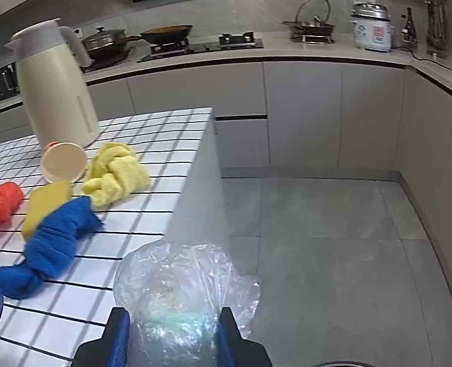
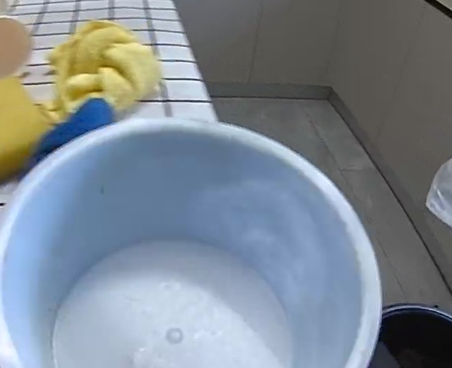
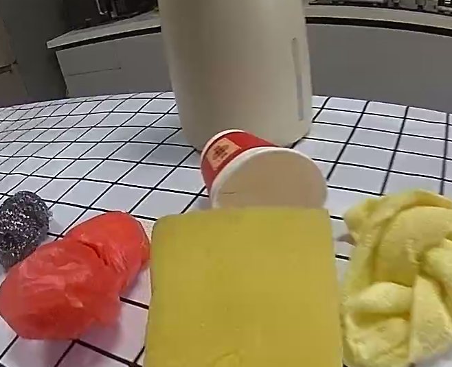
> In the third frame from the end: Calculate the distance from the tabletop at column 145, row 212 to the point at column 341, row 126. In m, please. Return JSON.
{"result_m": 1.602}
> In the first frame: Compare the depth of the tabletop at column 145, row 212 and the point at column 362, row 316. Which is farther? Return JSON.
{"result": "point at column 362, row 316"}
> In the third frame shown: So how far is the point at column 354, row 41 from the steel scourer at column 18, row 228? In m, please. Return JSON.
{"result_m": 1.403}
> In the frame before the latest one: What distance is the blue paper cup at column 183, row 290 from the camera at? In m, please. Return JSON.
{"result_m": 0.113}
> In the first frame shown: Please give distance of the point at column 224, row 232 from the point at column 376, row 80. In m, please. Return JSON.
{"result_m": 1.343}
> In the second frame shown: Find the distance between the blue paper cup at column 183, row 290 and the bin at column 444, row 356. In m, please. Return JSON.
{"result_m": 0.517}
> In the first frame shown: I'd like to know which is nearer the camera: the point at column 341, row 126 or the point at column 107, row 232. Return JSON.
{"result": "point at column 107, row 232"}
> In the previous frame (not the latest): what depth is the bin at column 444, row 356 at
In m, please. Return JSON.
{"result_m": 0.479}
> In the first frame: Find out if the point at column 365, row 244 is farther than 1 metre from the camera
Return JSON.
{"result": true}
